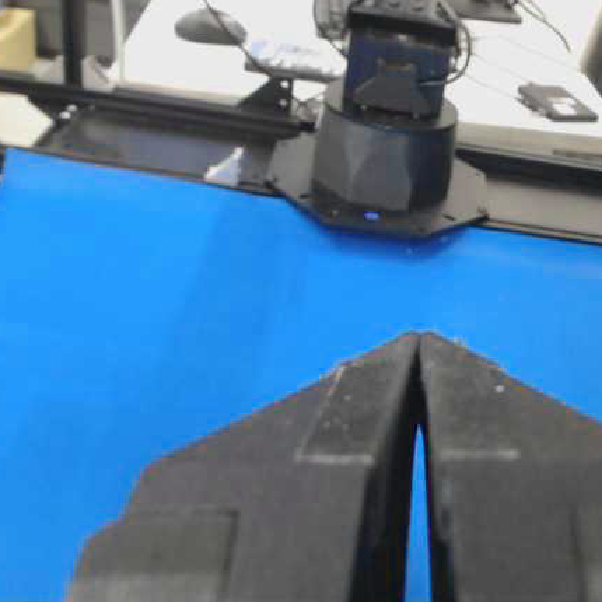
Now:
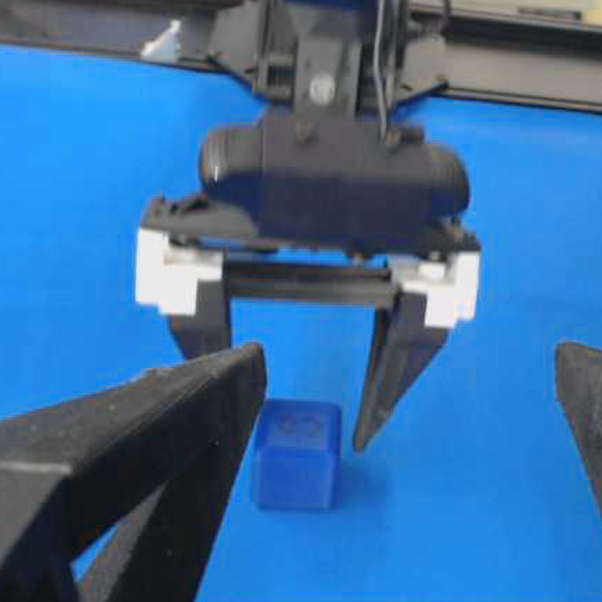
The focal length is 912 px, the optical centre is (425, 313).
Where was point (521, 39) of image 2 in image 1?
[557, 178]
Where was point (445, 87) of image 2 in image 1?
[486, 219]
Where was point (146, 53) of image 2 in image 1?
[209, 176]
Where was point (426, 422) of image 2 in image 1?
hidden
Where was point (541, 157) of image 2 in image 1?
[574, 287]
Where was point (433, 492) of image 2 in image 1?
hidden
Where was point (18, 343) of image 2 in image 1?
[77, 436]
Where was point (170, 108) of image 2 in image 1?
[228, 226]
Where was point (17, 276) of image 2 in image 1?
[80, 373]
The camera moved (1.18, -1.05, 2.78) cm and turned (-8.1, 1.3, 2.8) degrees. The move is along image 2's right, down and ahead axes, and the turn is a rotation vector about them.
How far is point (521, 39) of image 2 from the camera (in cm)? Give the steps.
In image 1: (557, 178)
Lens distortion: small
Corrected for the turn = (557, 178) rotated by (8.1, -1.3, -2.8) degrees = (530, 37)
Parallax in x = 530 - 521 = 9 px, too small to triangulate
Estimated depth ≈ 87.8 cm
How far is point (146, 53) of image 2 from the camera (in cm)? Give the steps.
In image 1: (209, 176)
Lens distortion: small
Corrected for the turn = (209, 176) rotated by (8.1, -1.3, -2.8) degrees = (170, 51)
Parallax in x = 170 - 146 = 24 px
Pixels from centre = 170 - 425 = -255 px
Depth = (focal length × move right - pixels from centre × move ahead) / parallax = (912 × 1.18 - (-255) × 2.78) / 24 = (1076.16 - (-708.9)) / 24 = 1785.06 / 24 = 74.4 cm
